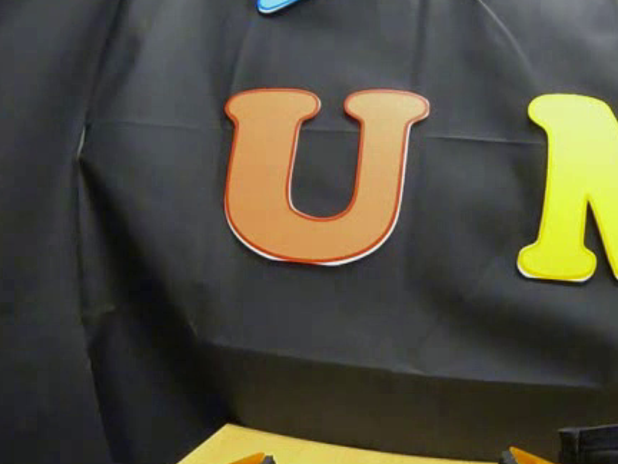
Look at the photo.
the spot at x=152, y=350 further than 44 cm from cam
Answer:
Yes.
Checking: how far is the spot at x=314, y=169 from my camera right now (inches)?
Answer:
~25.6 in.
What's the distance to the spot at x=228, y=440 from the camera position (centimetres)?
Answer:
~68.5 cm.
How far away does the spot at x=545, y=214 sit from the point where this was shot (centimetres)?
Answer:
~55.3 cm.
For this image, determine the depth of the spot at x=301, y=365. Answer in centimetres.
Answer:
~64.9 cm.
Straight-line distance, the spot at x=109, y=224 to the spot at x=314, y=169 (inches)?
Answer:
~14.9 in.
